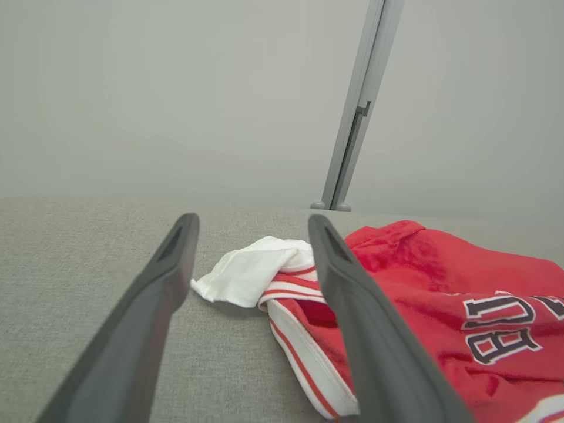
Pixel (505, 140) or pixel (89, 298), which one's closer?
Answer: Pixel (89, 298)
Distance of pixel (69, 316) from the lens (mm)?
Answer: Around 212 mm
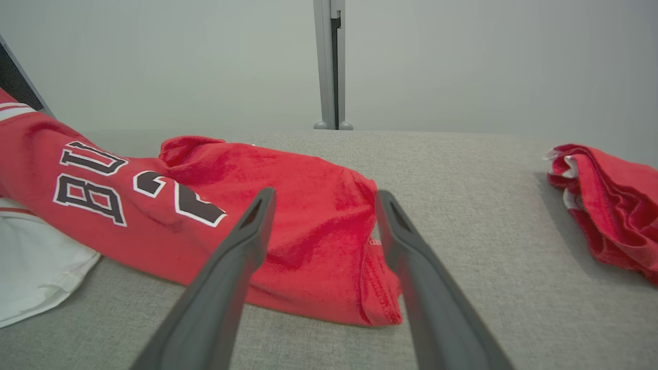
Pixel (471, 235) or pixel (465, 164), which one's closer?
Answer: Pixel (471, 235)
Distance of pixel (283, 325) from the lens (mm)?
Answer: Around 165 mm
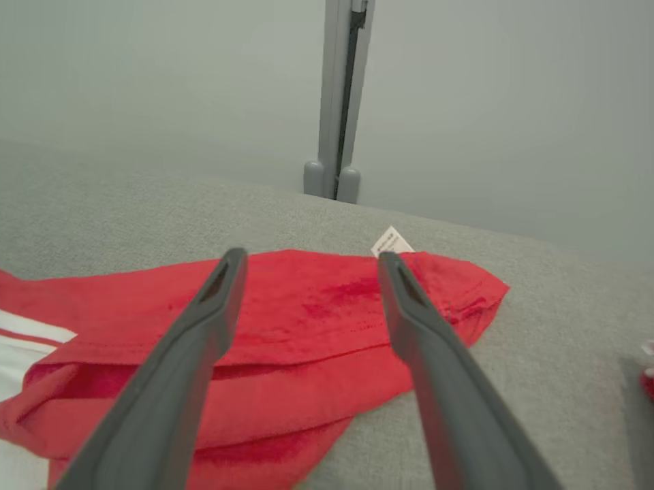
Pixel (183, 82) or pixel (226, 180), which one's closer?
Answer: Pixel (226, 180)
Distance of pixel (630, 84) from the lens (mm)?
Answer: Around 416 mm
